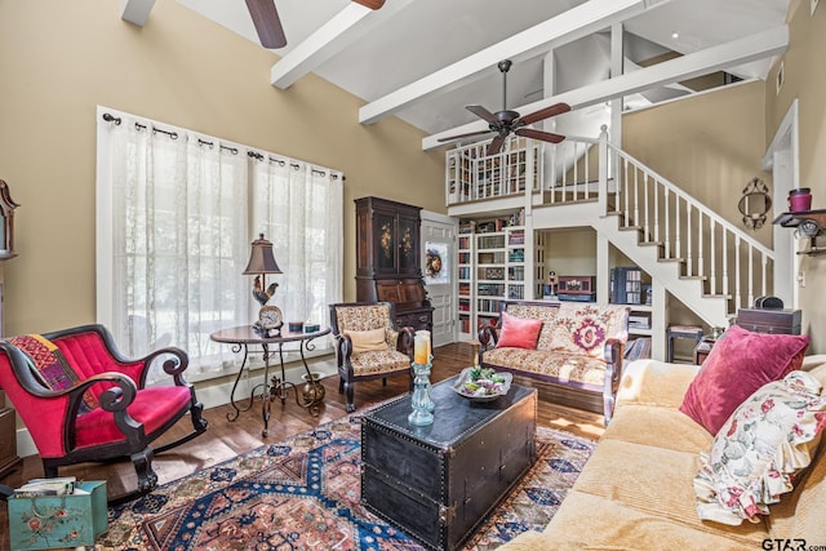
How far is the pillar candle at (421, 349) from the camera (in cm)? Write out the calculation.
Endpoints: (422, 330), (421, 365)
True size: about 17.5 cm
Apparent size = sqrt((422 - 421)^2 + (365 - 330)^2) = 35 px
Focal length: about 360 px
Depth = focal length * true size / apparent size = 360 * 17.5 / 35 = 180.0 cm
